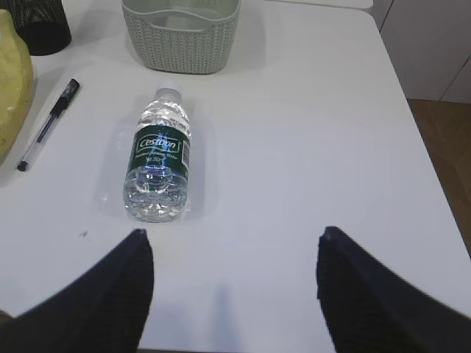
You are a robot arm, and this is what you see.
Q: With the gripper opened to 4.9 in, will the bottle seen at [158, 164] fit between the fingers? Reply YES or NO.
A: YES
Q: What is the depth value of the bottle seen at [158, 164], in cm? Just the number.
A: 33.9
